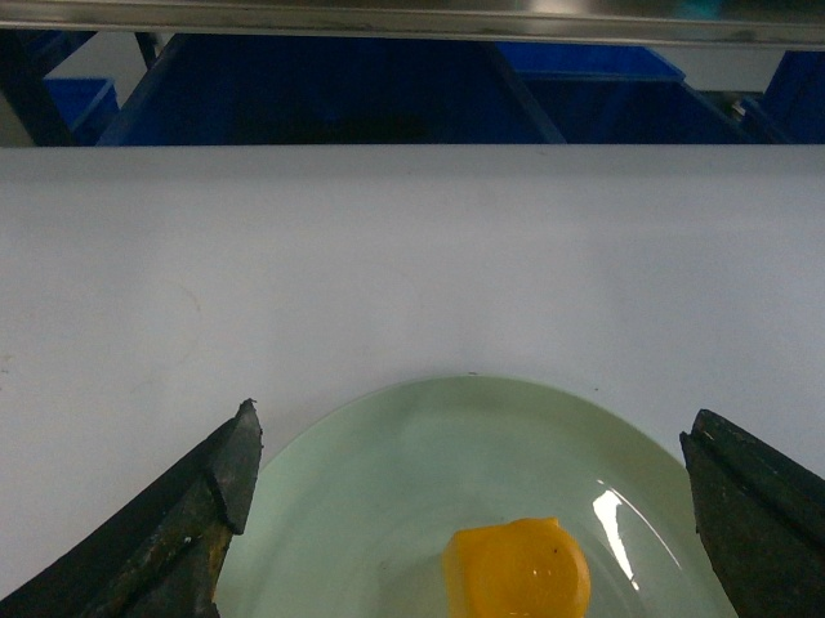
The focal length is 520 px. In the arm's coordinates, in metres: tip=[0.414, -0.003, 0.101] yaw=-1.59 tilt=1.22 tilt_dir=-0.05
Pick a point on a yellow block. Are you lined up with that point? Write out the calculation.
Yellow block: pixel (516, 586)
Where the gripper would land if lowered vertically: (434, 565)
Gap right in the image ≈ 0.015 m
Gap up in the image ≈ -0.018 m
Image right, in the arm's axes = (cos(yaw), sin(yaw)) = (cos(-1.59), sin(-1.59)) = (-0.019, -1.000)
Image up, in the arm's axes = (-sin(yaw), cos(yaw)) = (1.000, -0.019)
Move = gap right × image right + gap up × image up = 0.015 × (-0.019, -1.000) + (-0.018) × (1.000, -0.019) = (-0.018, -0.015) m
New position = tip + move = (0.414, -0.003) + (-0.018, -0.015) = (0.396, -0.018) m
Distance to move = √((-0.018)² + (-0.015)²) = 0.023 m
Lined up (within 0.02 m)? 0.023 ≥ 0.02, so no
